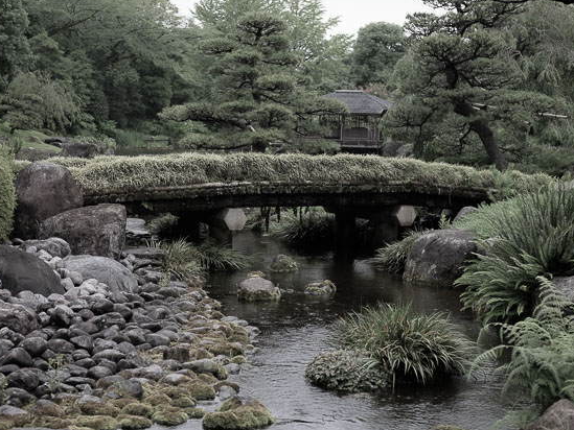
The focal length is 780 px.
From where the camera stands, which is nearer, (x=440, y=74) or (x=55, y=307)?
(x=55, y=307)

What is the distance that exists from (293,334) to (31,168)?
5.48m

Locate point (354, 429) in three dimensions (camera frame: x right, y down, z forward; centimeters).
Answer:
(64, 202, 735)

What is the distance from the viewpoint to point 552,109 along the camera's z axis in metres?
24.0

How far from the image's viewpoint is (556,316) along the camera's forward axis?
8.40 metres

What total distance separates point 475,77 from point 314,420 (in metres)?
17.6

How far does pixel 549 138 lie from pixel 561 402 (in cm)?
2340

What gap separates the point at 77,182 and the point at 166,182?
6.18 ft

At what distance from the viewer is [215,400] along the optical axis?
26.4ft

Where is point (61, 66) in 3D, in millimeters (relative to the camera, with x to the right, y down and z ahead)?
(-13852, -9138, 48152)

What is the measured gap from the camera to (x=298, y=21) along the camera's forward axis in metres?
50.0

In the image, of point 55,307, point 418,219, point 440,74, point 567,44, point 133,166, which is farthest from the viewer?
point 567,44

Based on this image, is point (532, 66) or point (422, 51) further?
point (532, 66)

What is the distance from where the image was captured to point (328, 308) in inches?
493

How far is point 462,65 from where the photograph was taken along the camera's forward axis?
22.8 m

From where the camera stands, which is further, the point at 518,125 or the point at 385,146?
the point at 385,146

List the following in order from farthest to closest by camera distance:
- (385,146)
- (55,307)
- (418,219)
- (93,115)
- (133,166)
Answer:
(93,115) → (385,146) → (418,219) → (133,166) → (55,307)

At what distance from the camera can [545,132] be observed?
27.0 m

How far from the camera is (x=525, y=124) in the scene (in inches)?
929

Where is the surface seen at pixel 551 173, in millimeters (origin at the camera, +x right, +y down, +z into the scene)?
(9045, -1412, 26784)

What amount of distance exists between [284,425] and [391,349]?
1.89m

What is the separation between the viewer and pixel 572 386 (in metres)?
5.89

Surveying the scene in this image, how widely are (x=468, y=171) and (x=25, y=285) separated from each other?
11.7m
